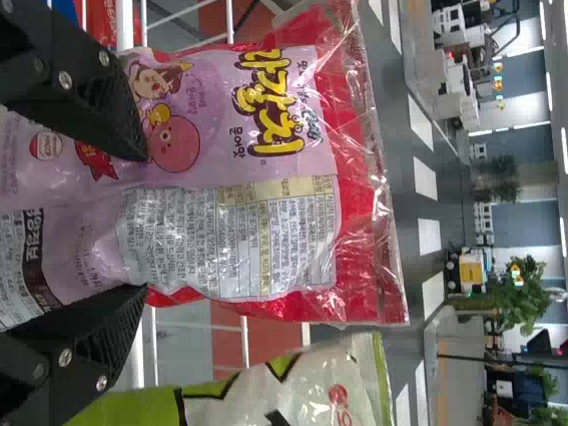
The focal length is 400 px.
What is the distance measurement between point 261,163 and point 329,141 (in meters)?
0.032

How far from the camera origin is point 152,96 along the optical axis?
0.556ft

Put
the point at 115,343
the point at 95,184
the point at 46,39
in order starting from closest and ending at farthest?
the point at 46,39, the point at 115,343, the point at 95,184

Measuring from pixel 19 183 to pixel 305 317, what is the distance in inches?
5.28

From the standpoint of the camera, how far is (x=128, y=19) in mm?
298

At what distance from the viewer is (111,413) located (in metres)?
0.203

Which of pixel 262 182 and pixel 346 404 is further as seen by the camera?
pixel 346 404

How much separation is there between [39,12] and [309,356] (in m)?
0.189

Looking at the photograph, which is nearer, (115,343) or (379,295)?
(115,343)

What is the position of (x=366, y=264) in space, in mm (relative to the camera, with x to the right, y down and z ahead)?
(36, 23, 174)

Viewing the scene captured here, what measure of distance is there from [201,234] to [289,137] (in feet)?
0.172

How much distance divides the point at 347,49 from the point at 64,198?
141 millimetres

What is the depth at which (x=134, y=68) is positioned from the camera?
17.6 cm

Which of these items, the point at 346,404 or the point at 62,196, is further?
the point at 346,404

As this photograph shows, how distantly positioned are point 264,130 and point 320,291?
7.3 cm

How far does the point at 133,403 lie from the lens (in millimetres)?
209

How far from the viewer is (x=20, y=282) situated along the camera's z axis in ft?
0.525

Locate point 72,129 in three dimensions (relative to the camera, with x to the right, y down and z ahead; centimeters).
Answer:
(-7.2, -2.9, 13.5)

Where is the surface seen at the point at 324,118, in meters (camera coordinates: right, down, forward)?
(0.017, -0.041, 0.171)

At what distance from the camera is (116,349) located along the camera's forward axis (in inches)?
5.37

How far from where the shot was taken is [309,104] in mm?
169

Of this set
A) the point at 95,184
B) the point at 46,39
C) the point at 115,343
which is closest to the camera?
the point at 46,39

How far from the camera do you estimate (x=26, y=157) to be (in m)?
0.166
